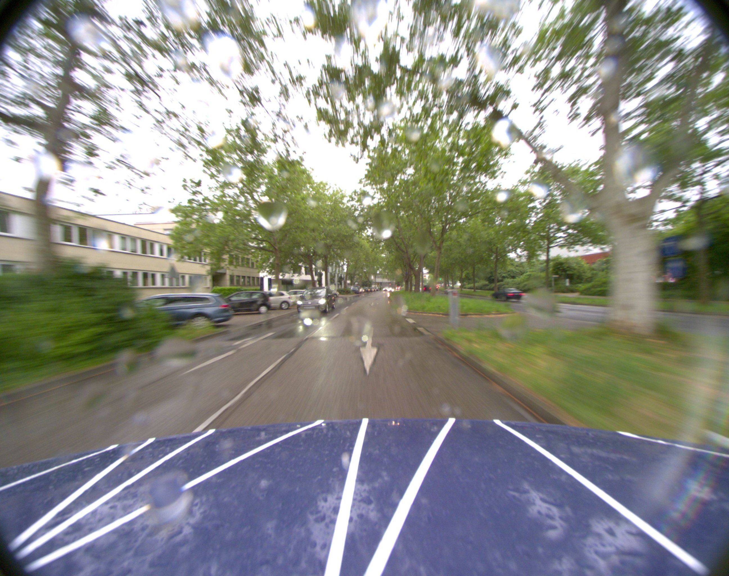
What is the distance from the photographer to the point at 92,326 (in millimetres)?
5482

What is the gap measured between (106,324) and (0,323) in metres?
1.45

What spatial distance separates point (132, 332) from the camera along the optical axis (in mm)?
6340

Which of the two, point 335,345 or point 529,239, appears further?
point 529,239

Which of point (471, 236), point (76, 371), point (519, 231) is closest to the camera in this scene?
point (76, 371)

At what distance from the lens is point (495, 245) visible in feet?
125

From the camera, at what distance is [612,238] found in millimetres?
5917

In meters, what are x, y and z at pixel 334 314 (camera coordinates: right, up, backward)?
(-1.97, -1.43, -15.83)

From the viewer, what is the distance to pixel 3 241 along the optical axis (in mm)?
13592

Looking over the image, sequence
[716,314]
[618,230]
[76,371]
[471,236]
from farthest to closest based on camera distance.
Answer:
[471,236], [716,314], [618,230], [76,371]

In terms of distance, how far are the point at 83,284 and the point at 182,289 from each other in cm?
2326

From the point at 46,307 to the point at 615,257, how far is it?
40.6 ft

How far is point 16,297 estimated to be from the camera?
532 centimetres

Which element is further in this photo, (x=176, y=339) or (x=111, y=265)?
(x=111, y=265)

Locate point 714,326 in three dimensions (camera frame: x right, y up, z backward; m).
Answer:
(13.99, -1.44, -10.29)

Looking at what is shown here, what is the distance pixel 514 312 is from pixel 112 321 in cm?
1779

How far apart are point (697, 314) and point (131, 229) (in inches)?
1485

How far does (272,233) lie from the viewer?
70.7 ft

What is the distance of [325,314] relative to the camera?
15.3 meters

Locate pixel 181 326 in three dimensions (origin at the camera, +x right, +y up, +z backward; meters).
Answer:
(-6.91, -1.34, -9.57)

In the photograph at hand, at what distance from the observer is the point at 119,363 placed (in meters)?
5.73

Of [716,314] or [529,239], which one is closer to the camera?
[716,314]

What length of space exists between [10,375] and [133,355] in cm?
190
